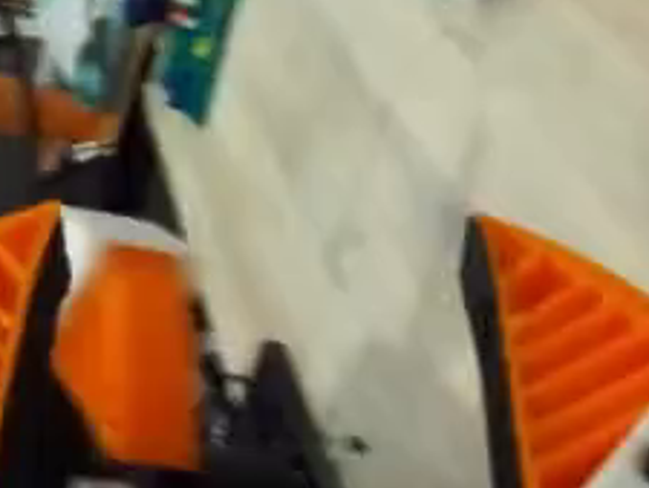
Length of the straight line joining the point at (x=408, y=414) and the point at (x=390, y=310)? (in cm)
5.0
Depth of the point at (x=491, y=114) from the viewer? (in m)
0.428
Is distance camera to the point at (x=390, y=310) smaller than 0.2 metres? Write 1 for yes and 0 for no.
0
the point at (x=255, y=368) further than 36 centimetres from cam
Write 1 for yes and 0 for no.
1
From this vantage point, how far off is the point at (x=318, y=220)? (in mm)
565
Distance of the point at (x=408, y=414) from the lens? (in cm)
45.0
